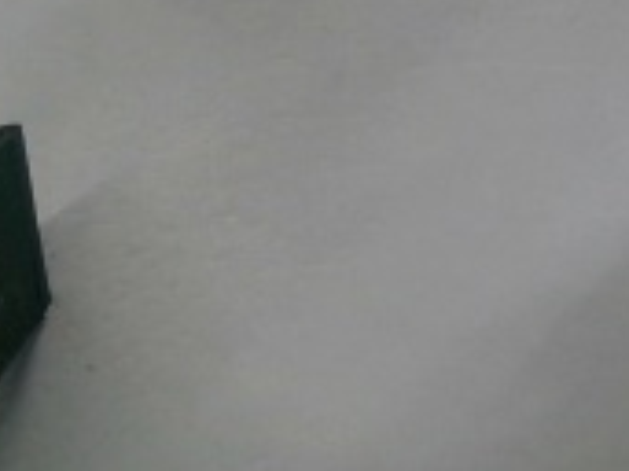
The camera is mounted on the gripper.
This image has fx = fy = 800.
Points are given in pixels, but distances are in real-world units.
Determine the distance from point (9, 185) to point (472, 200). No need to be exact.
about 0.05 meters
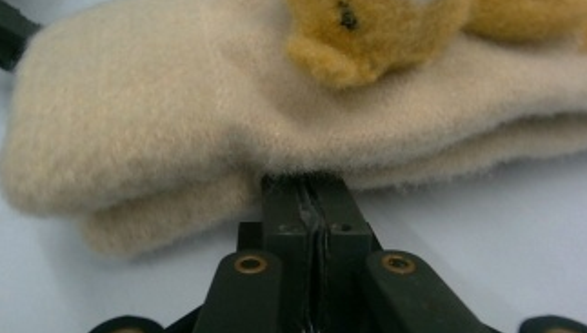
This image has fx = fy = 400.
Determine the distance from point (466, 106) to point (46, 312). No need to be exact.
about 0.13 meters
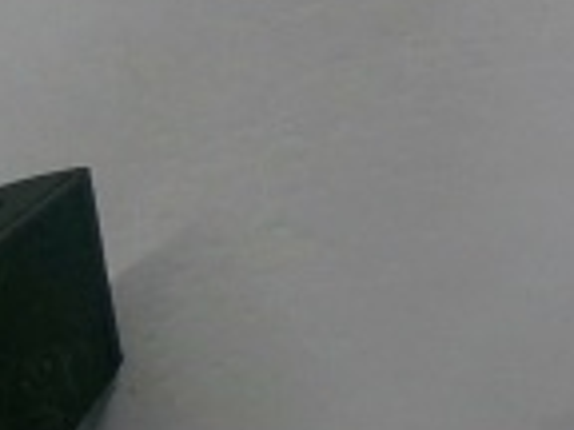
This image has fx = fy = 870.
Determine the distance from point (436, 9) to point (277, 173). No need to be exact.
about 0.03 meters
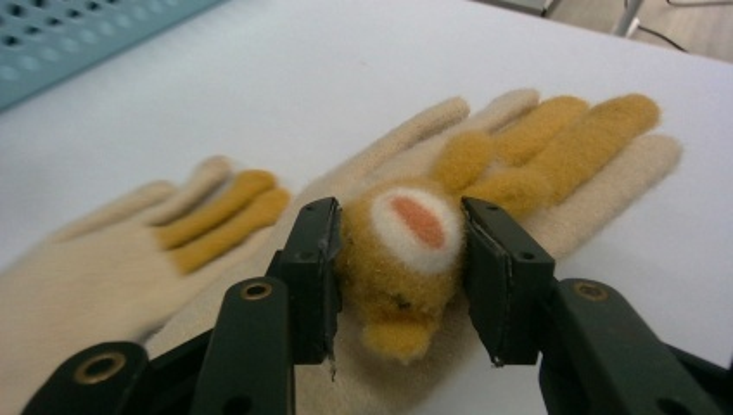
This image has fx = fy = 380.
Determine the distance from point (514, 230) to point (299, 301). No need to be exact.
about 0.05 meters
